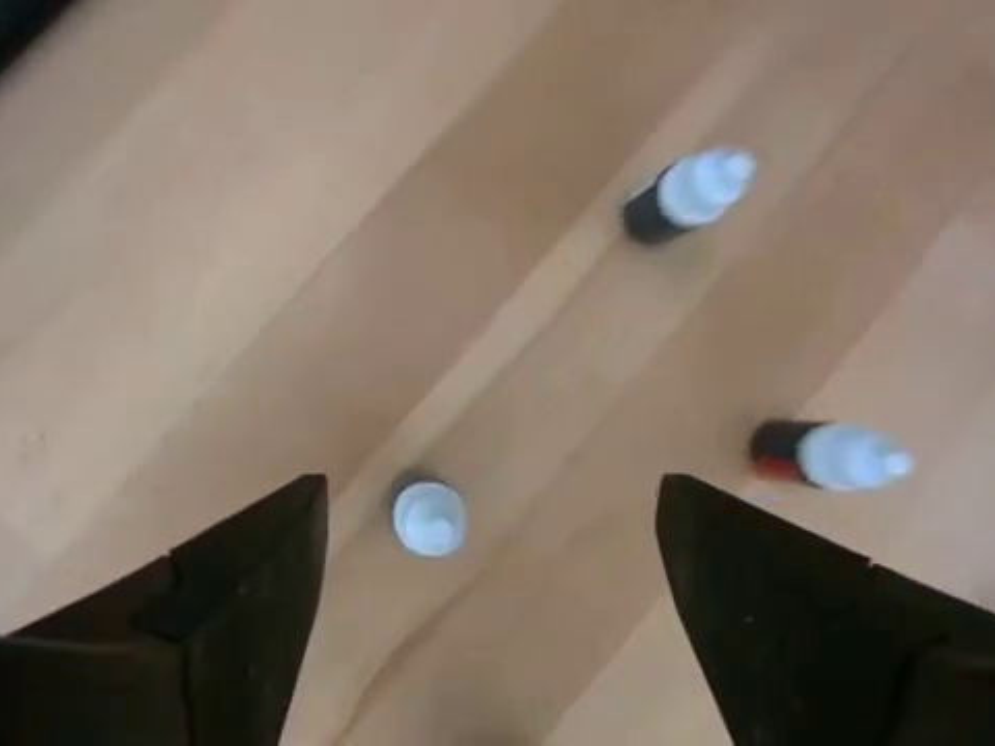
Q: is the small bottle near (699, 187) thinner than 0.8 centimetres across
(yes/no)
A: No
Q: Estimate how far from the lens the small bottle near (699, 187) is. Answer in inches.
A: Around 7.0 inches
